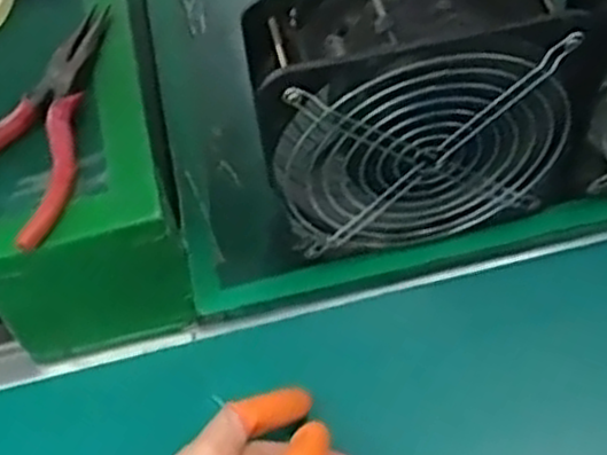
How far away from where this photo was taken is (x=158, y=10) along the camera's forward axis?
62.0 centimetres

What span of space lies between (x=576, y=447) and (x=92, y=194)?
262 millimetres

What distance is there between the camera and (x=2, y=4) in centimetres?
48.4

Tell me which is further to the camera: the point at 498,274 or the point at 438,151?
the point at 498,274

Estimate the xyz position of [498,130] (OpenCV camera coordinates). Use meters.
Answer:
(0.091, -0.045, 0.414)

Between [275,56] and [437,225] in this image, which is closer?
[275,56]

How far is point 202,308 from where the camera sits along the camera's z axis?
19.05 inches

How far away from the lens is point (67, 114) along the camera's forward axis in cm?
43.1

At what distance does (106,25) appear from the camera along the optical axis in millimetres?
477

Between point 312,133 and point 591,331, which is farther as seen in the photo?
point 591,331

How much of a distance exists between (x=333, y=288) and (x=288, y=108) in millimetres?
135

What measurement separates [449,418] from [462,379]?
0.02m

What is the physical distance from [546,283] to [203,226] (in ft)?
0.62

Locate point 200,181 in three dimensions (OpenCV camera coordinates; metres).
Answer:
(-0.059, -0.026, 0.518)

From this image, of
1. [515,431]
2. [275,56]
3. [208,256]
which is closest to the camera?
[275,56]

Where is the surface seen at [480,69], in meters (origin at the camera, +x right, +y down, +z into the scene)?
(0.074, -0.067, 0.375)

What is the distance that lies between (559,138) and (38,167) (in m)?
0.25

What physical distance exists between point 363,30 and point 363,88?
0.03 metres

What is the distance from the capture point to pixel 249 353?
469 mm

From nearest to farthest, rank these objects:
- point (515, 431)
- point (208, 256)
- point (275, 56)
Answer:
1. point (275, 56)
2. point (515, 431)
3. point (208, 256)

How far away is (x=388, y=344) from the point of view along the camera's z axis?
1.562ft

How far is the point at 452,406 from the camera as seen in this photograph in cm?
45.7

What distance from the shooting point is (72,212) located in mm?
414
